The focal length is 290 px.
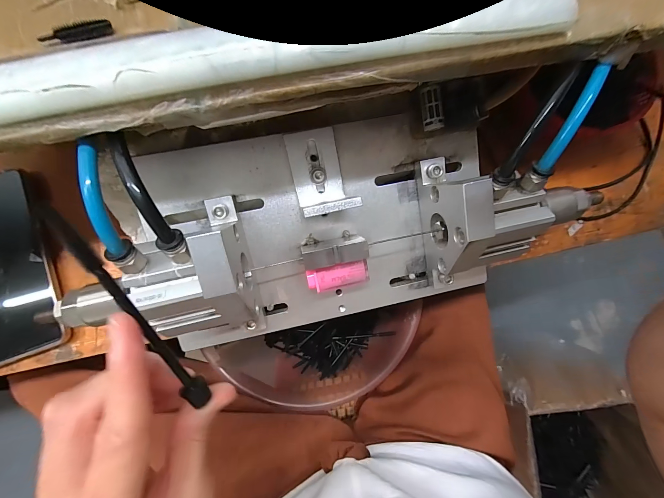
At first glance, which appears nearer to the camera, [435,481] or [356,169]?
[356,169]

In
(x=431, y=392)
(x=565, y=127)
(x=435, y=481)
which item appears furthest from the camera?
(x=431, y=392)

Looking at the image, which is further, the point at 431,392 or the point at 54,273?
the point at 431,392

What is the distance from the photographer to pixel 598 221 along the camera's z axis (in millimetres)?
294

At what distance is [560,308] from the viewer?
1108mm

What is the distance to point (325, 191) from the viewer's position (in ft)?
0.747

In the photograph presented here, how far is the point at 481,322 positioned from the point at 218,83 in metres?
0.433

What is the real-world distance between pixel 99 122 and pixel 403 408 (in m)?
0.429

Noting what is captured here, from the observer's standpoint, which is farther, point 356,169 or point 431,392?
point 431,392

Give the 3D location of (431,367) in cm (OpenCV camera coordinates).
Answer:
(13.5, 16.1, 39.3)

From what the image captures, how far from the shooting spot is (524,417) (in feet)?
1.705

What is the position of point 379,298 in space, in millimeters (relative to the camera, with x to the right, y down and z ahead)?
(42, 44, 256)

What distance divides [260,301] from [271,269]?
0.091 ft

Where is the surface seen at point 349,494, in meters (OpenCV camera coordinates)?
(0.017, 0.234, 0.274)

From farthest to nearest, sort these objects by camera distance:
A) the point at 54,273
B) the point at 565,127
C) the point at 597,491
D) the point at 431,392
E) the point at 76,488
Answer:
the point at 597,491
the point at 431,392
the point at 54,273
the point at 565,127
the point at 76,488

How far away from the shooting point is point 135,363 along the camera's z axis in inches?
4.12

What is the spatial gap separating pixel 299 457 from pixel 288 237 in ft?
1.013

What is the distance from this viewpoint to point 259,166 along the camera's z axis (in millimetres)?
222

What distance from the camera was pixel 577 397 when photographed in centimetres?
54.7

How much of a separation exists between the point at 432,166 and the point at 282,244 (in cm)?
13.3

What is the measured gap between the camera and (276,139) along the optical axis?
0.712ft

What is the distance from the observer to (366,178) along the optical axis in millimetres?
235

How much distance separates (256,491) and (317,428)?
0.319ft
